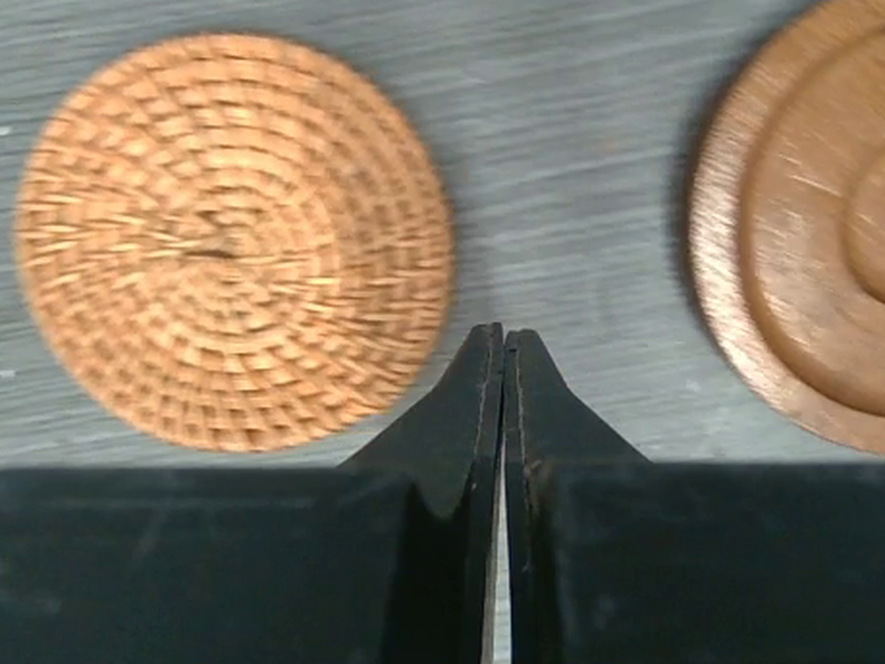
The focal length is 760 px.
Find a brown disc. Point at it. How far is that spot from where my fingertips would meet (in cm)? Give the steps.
Where the fingertips would meet: pixel (503, 344), depth: about 14.9 cm
Brown disc: pixel (236, 224), depth: about 17.0 cm
Forward = object depth - fingertip depth = 17.0 - 14.9 = 2.1 cm
Right of the fingertips: about -6.0 cm
Down from the fingertips: about -2.4 cm
Total distance = sqrt(forward^2 + right^2 + down^2) = sqrt(2.1^2 + (-6.0)^2 + (-2.4)^2) = 6.8 cm
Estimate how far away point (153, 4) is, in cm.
16.8
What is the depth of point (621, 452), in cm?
8.5
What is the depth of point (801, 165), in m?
0.167
